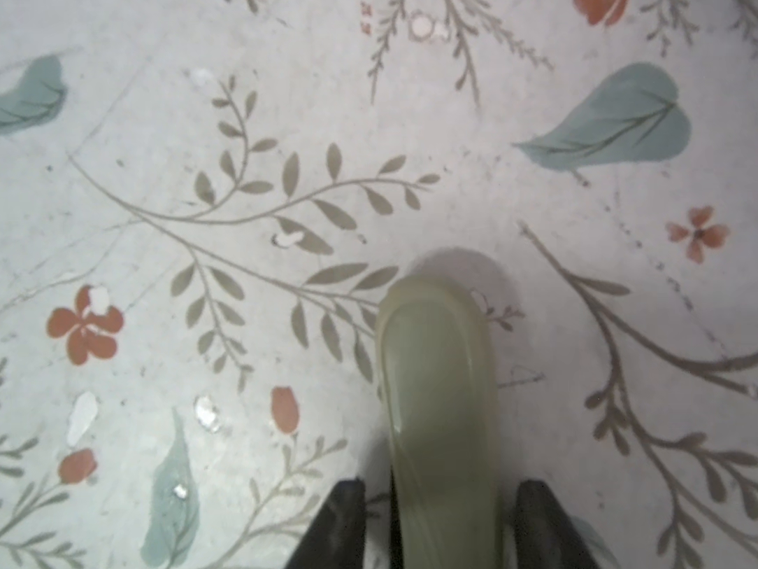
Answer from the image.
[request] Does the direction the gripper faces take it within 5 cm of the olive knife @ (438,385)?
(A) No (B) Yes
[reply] B
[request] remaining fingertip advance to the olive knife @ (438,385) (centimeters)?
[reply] 1.3 cm
